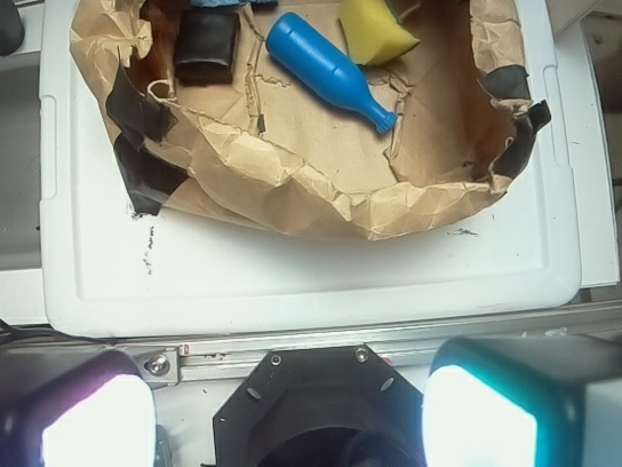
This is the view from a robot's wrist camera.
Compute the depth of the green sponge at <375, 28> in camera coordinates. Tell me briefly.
28.0cm or so.

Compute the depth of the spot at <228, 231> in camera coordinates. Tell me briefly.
30.3cm or so.

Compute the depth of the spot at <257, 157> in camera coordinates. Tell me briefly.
18.9cm or so.

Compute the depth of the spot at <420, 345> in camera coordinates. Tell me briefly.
31.2cm or so.

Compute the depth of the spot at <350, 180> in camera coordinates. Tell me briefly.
29.9cm or so.

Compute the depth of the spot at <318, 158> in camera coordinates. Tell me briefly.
29.9cm or so.

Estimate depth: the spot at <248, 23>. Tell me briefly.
Looks like 30.1cm.

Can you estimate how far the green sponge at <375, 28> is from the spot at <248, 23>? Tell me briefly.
Straight line: 10.2cm.

